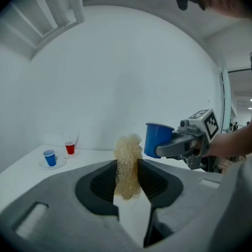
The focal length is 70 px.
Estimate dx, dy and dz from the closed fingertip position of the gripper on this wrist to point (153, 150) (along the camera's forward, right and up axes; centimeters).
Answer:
(3.5, 4.5, -0.1)

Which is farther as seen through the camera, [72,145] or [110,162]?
[72,145]

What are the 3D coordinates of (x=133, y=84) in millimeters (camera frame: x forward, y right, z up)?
(519, 57, 323)

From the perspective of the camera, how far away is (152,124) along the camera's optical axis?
14.8cm

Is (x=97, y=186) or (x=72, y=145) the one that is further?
(x=72, y=145)

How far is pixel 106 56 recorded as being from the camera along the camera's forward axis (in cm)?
43.4

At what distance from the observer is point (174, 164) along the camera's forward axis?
1.423 feet

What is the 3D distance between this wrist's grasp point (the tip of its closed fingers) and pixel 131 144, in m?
0.02

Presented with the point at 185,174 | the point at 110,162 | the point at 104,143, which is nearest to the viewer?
the point at 185,174

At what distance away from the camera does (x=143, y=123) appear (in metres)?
0.60

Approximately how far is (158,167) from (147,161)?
0.02 metres

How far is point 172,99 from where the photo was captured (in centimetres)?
60.9

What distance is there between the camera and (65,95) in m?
0.44

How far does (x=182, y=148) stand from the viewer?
122 millimetres

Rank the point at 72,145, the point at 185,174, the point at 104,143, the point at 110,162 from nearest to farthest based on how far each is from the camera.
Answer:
the point at 185,174
the point at 110,162
the point at 72,145
the point at 104,143

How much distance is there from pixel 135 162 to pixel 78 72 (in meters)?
0.67

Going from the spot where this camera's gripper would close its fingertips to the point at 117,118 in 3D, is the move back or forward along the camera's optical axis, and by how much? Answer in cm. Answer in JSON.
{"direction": "forward", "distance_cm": 43.9}

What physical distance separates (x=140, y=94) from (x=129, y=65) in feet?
0.84

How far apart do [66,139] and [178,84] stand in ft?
3.78

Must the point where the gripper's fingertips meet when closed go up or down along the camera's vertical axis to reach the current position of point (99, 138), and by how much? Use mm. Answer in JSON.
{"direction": "down", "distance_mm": 42}

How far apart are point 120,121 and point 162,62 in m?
0.68

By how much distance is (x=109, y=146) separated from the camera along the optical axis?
22.84 inches

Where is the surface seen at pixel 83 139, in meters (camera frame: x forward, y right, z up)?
(0.530, -0.330, -0.102)

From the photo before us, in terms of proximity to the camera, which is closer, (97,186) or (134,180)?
(97,186)

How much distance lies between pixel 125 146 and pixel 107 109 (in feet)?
1.51

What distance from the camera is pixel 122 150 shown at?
10.8 centimetres

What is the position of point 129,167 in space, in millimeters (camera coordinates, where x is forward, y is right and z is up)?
(96, 4, -59)
